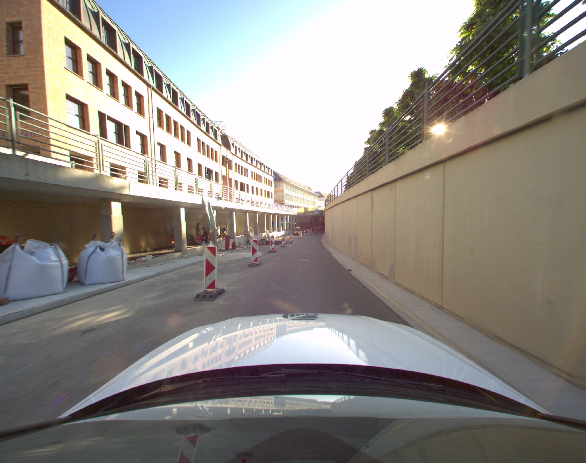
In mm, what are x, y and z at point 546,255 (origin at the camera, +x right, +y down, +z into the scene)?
(2516, 252, 2214)

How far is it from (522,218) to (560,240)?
423 millimetres

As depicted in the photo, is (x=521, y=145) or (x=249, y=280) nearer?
(x=521, y=145)

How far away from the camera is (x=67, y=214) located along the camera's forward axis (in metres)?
9.79

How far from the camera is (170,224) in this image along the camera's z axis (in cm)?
1698

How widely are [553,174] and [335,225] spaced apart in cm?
1536

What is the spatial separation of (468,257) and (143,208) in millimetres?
16863

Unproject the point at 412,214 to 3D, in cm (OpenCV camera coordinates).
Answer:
(259, -35, 491)

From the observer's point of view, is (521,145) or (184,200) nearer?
(521,145)

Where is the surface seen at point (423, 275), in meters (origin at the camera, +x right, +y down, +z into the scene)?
(2.59, 0.92, 4.49)

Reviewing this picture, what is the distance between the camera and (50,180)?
17.3 ft

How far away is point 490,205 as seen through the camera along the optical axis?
286 cm

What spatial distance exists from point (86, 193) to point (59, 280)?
2627mm

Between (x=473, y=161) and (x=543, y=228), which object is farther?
(x=473, y=161)

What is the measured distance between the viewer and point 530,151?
2.38 m

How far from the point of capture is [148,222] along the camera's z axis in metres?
14.8

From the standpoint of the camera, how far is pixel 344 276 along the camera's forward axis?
722 centimetres

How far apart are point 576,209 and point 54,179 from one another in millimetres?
9159

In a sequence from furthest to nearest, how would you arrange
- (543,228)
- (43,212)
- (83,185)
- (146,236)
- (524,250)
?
(146,236) → (43,212) → (83,185) → (524,250) → (543,228)

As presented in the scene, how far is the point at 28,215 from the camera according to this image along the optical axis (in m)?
8.41

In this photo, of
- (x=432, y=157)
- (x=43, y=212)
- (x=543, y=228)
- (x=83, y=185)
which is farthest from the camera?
(x=43, y=212)

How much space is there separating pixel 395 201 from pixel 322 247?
1422 cm

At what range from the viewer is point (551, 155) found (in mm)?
2167
